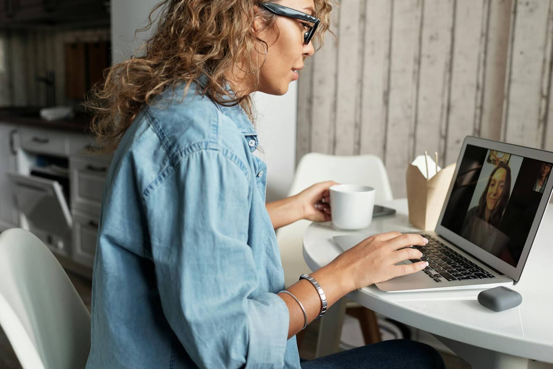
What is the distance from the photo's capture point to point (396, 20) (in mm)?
2170

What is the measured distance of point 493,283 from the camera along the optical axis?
2.86ft

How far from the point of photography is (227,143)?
65 centimetres

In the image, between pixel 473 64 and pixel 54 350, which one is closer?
pixel 54 350

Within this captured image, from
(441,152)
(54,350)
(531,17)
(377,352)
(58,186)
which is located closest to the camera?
(54,350)

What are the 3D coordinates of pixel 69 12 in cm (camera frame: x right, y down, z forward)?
(-141, -117, 340)

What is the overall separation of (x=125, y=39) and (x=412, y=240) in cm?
175

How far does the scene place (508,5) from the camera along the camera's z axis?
1.89 meters

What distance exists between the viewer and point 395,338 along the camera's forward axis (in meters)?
2.32

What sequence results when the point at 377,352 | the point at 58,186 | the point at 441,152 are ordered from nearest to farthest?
the point at 377,352, the point at 441,152, the point at 58,186

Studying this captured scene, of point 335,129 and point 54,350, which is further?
point 335,129

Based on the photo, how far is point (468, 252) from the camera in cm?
103

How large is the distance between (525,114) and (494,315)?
51.3 inches

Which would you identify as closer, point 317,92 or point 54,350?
point 54,350

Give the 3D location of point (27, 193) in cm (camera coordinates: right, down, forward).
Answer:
(-155, 5, 312)

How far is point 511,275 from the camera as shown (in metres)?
0.88

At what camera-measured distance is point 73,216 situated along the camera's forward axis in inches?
119

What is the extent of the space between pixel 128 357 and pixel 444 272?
0.56m

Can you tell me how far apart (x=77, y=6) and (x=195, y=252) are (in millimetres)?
3257

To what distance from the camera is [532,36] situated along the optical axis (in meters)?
1.80

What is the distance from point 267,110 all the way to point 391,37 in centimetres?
63

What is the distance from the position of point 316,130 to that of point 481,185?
1491 millimetres

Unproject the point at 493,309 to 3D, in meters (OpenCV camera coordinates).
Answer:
(0.34, 0.20, 0.79)
